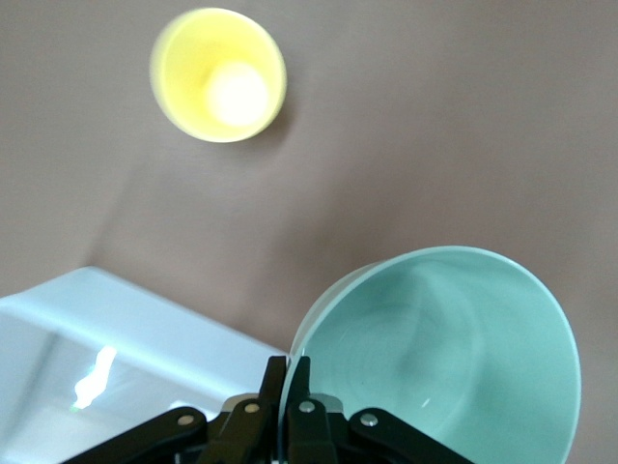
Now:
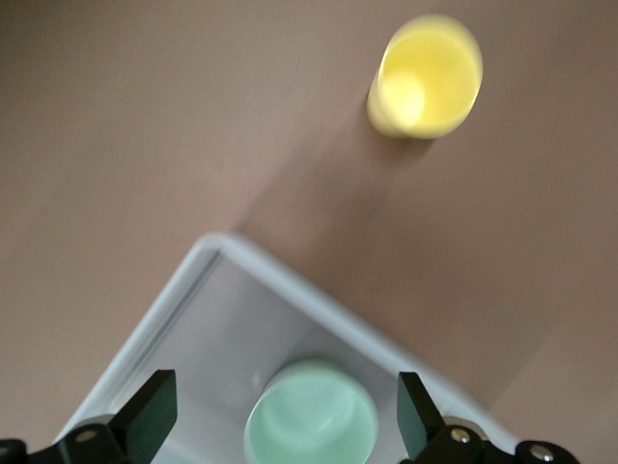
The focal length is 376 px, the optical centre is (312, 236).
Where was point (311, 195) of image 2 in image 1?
[162, 221]
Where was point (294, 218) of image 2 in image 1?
[150, 247]
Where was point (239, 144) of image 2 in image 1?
[73, 178]
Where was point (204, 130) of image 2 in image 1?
[30, 168]
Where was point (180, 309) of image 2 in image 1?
[55, 351]
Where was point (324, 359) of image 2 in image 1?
hidden
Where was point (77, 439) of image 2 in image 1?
on the gripper
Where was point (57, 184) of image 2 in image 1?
out of view
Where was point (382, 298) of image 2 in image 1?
[262, 314]
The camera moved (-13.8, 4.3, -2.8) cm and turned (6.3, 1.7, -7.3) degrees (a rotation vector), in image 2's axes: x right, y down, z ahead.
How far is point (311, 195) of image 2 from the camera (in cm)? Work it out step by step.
Match in image 1: (162, 221)
Lens distortion: small
Corrected for the turn = (162, 221) rotated by (-6.3, -1.7, 7.3) degrees = (150, 242)
Parallax in x = 150 - 311 = -161 px
Pixels from centre = 150 - 312 = -162 px
Depth = (focal length * move right - pixels from centre * move ahead) / parallax = (376 * (-13.8) - (-162) * (-2.8)) / (-161) = (-5188.8 - 453.6) / (-161) = -5642.4 / (-161) = 35.0 cm
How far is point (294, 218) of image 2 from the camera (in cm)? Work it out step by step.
Match in image 1: (150, 247)
Lens distortion: small
Corrected for the turn = (150, 247) rotated by (-6.3, -1.7, 7.3) degrees = (133, 267)
Parallax in x = 133 - 294 = -161 px
Pixels from centre = 133 - 312 = -179 px
Depth = (focal length * move right - pixels from centre * move ahead) / parallax = (376 * (-13.8) - (-179) * (-2.8)) / (-161) = (-5188.8 - 501.2) / (-161) = -5690 / (-161) = 35.3 cm
